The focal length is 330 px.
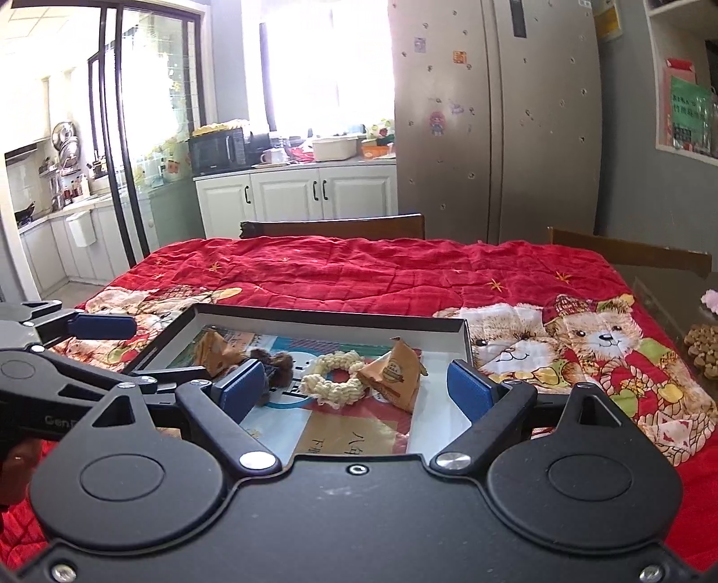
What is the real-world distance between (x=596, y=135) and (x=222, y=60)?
7.842 feet

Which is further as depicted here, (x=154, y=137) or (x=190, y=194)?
(x=190, y=194)

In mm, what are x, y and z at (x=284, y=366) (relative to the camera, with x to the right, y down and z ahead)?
(-64, 75, 287)

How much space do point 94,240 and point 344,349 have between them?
9.705ft

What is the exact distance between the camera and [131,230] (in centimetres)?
165.4

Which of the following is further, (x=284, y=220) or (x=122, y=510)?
(x=284, y=220)

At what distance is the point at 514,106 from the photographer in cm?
109.2

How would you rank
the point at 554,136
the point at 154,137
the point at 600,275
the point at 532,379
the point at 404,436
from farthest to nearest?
the point at 154,137 > the point at 554,136 > the point at 600,275 > the point at 532,379 > the point at 404,436

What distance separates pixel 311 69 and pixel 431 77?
1.21 meters

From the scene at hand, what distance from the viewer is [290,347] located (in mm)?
343

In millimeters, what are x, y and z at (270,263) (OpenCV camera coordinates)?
(-145, -32, 553)

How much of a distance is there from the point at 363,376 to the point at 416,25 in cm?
135.1

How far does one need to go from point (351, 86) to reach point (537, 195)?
4.651 feet

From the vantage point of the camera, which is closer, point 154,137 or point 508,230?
point 508,230

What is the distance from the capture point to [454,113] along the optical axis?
1170 millimetres

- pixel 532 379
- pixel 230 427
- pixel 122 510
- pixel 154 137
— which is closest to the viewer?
pixel 122 510

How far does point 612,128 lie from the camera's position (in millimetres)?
1006

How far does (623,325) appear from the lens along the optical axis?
32.0cm

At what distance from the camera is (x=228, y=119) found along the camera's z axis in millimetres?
2118

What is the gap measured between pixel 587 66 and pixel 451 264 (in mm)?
1246

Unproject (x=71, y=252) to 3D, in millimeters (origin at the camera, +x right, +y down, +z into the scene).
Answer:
(-2851, -298, 2421)

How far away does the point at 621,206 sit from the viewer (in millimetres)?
1036

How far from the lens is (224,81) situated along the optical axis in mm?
1985
